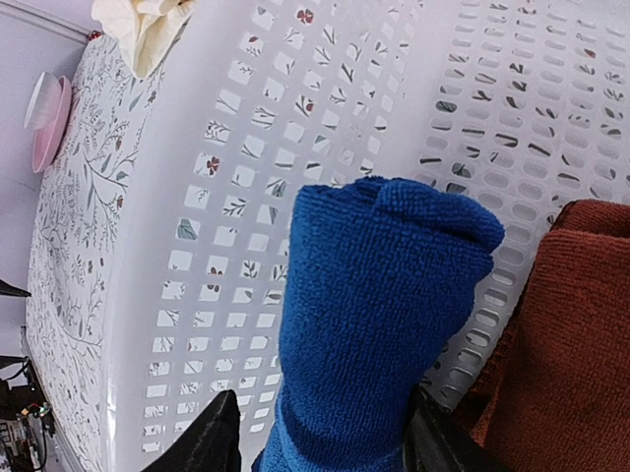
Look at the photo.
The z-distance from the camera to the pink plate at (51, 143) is 17.6 in.
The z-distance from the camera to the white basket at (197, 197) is 3.9 in.
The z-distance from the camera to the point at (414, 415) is 3.1 in.
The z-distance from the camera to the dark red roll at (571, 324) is 2.6 in.
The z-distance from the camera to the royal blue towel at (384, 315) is 3.1 in.
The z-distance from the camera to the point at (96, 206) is 13.4 in.
